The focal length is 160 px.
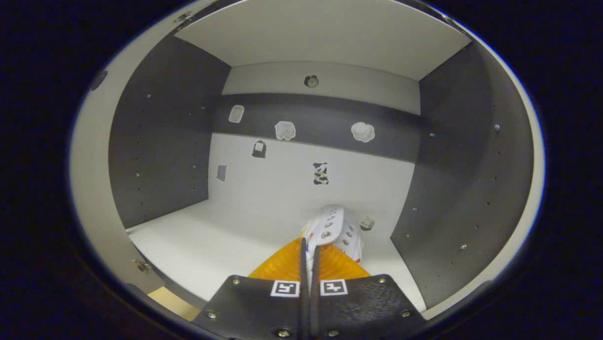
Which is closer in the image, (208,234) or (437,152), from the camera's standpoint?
(437,152)

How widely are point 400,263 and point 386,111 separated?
35.6 cm

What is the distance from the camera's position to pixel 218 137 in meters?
0.362

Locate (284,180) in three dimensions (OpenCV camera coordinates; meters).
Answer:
(-0.038, 0.026, 0.350)

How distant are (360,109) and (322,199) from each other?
236 millimetres

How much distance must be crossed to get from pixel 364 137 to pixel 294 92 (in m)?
0.190

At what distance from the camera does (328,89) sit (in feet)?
0.984

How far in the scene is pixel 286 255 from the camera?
0.352 feet

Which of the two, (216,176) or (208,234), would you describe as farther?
(216,176)

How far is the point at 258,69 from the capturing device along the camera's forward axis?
1.034 ft

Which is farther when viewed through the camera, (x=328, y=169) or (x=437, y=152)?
(x=328, y=169)

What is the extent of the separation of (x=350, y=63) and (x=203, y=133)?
0.407 metres

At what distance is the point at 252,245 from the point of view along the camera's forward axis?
0.833ft

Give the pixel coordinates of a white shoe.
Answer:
(334, 231)

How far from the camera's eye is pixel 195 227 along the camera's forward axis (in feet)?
0.843

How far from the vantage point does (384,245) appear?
0.947 feet

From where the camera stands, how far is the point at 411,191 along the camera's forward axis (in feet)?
0.892

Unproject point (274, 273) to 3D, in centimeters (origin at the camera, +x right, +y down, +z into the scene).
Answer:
(-1.8, 7.5, 8.0)
